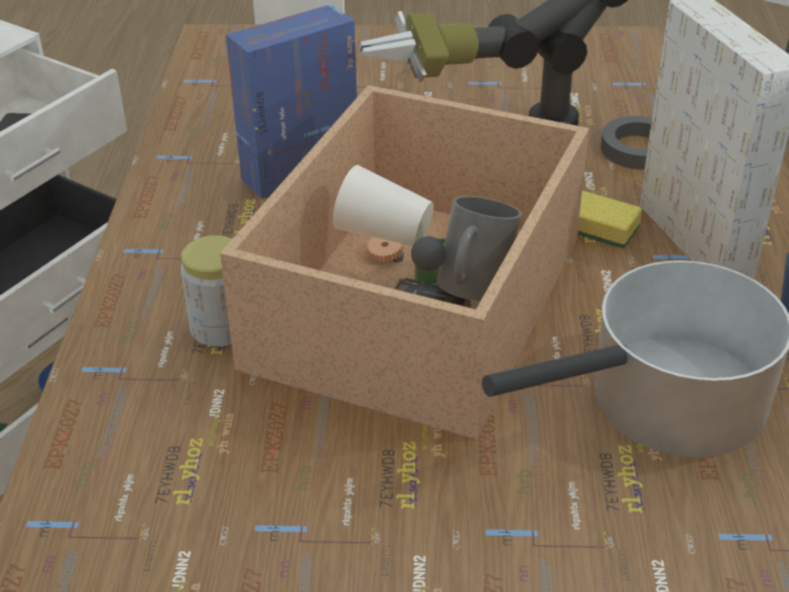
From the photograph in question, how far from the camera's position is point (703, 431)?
1.228 meters

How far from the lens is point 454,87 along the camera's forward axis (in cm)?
189.0

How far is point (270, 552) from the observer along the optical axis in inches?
45.63

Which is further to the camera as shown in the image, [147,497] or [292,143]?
[292,143]

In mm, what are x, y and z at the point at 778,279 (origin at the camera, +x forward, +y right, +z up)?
(1492, 489, 20)

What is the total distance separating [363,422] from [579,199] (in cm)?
43.3

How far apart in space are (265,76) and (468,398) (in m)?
0.552

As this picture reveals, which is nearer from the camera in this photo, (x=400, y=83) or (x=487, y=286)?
(x=487, y=286)

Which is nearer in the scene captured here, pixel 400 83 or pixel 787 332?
pixel 787 332

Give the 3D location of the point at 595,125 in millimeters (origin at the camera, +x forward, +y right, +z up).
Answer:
(1794, 308, 261)

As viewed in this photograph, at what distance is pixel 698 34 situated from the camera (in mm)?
1391

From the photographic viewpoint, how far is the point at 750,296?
1.316 meters

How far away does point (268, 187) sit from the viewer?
164.0cm

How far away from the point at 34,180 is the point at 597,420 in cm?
125.2

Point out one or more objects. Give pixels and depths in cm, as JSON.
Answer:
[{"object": "jar", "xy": [206, 290], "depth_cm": 134.0}, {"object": "ball", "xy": [428, 253], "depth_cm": 131.7}]

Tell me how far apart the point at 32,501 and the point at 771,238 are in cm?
98.7

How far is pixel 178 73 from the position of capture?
1.936 metres

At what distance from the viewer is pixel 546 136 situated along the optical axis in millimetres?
1475
